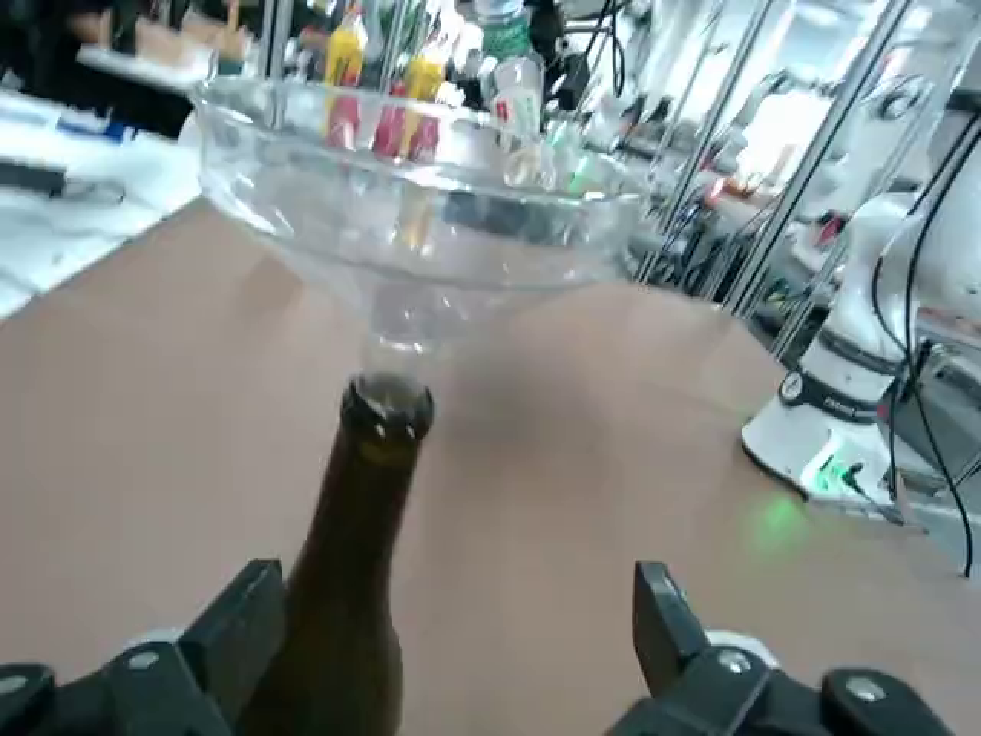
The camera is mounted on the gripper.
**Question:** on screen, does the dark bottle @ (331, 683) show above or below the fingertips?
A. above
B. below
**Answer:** B.

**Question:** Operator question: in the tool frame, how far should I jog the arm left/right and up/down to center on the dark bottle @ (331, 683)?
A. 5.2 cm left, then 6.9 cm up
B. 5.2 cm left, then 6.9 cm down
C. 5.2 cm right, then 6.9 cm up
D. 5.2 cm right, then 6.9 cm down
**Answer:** B.

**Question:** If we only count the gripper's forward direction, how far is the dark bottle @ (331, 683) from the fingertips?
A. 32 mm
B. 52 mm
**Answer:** B.

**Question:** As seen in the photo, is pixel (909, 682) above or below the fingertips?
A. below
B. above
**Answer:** A.

